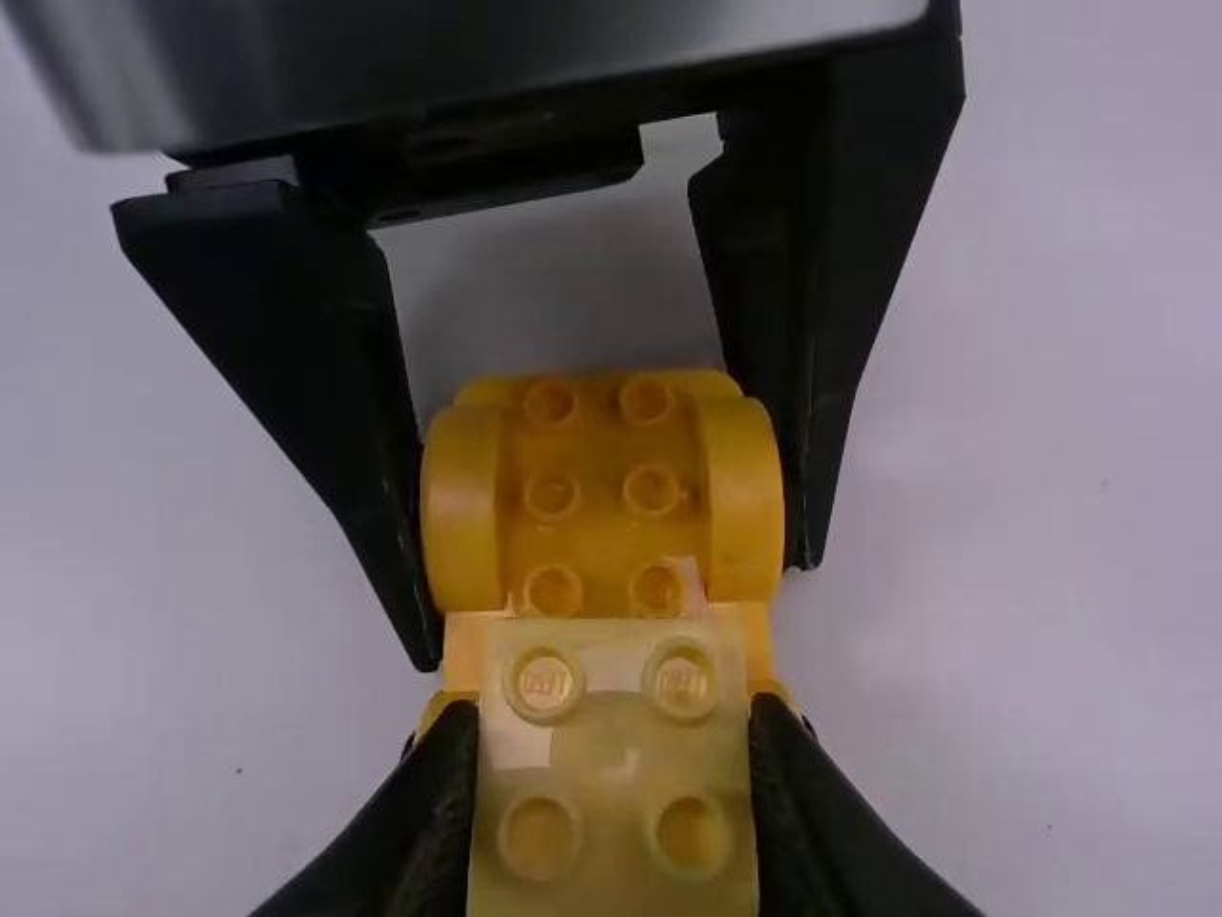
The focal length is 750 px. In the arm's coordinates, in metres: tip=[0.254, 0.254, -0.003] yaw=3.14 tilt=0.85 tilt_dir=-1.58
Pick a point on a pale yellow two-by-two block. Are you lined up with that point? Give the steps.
Pale yellow two-by-two block: pixel (611, 776)
Spot straight below the gripper: (618, 742)
Error right in the image ≈ -0.001 m
Error up in the image ≈ -0.004 m
Image right, in the arm's axes = (cos(yaw), sin(yaw)) = (cos(3.14), sin(3.14)) = (-1.000, 0.002)
Image up, in the arm's axes = (-sin(yaw), cos(yaw)) = (-0.002, -1.000)
Move = error right × image right + error up × image up = -0.001 × (-1.000, 0.002) + (-0.004) × (-0.002, -1.000) = (0.001, 0.004) m
Target = tip + move = (0.254, 0.254) + (0.001, 0.004) = (0.255, 0.258) m
Distance to move = √(0.001² + 0.004²) = 0.004 m
Lined up (within 0.02 m)? 0.004 < 0.02, so yes
